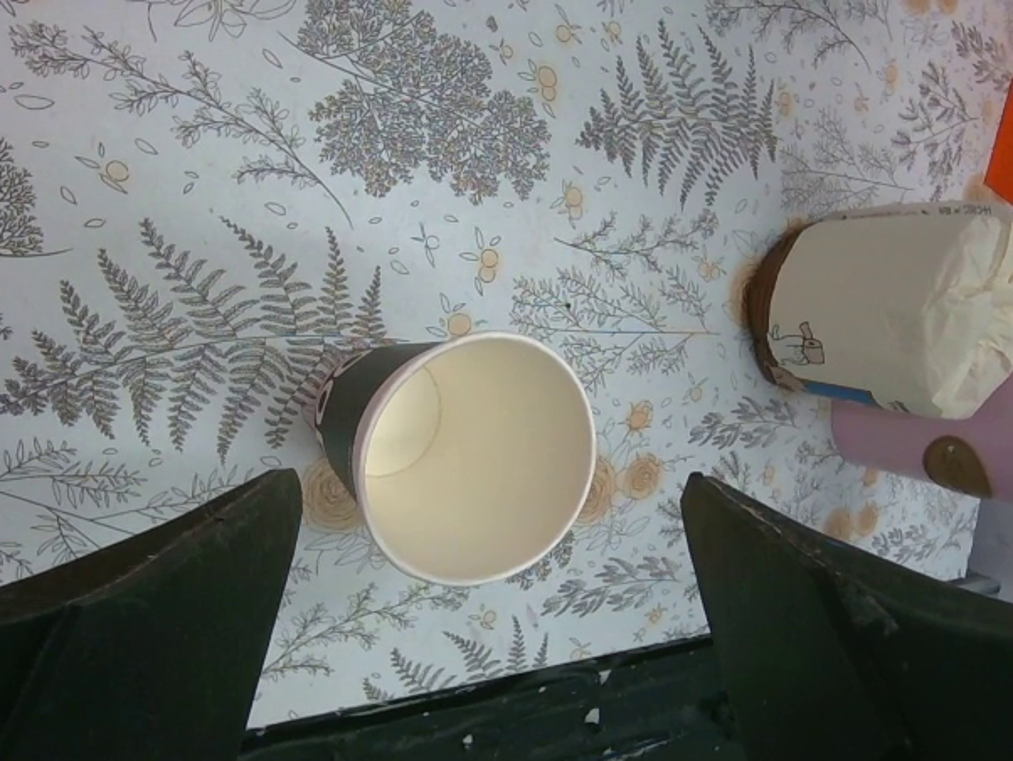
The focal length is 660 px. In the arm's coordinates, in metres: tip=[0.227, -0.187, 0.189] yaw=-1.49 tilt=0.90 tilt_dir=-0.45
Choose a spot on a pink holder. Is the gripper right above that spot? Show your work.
Pink holder: pixel (991, 453)
Spot straight below the gripper: (348, 429)
Offset right in the image ≈ 0.394 m
Offset up in the image ≈ -0.043 m
Image right, in the arm's axes = (cos(yaw), sin(yaw)) = (cos(-1.49), sin(-1.49)) = (0.081, -0.997)
Image up, in the arm's axes = (-sin(yaw), cos(yaw)) = (0.997, 0.081)
Move = offset right × image right + offset up × image up = 0.394 × (0.081, -0.997) + (-0.043) × (0.997, 0.081) = (-0.011, -0.396) m
Goal = tip + move = (0.227, -0.187) + (-0.011, -0.396) = (0.216, -0.583) m
Distance to move = √((-0.011)² + (-0.396)²) = 0.396 m
Lined up (within 0.02 m)? 0.396 ≥ 0.02, so no
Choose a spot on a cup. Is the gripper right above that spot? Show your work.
Cup: pixel (461, 447)
Spot straight below the gripper: (348, 429)
Offset right in the image ≈ 0.072 m
Offset up in the image ≈ -0.021 m
Image right, in the arm's axes = (cos(yaw), sin(yaw)) = (cos(-1.49), sin(-1.49)) = (0.081, -0.997)
Image up, in the arm's axes = (-sin(yaw), cos(yaw)) = (0.997, 0.081)
Move = offset right × image right + offset up × image up = 0.072 × (0.081, -0.997) + (-0.021) × (0.997, 0.081) = (-0.015, -0.073) m
Goal = tip + move = (0.227, -0.187) + (-0.015, -0.073) = (0.212, -0.260) m
Distance to move = √((-0.015)² + (-0.073)²) = 0.075 m
Lined up (within 0.02 m)? 0.075 ≥ 0.02, so no
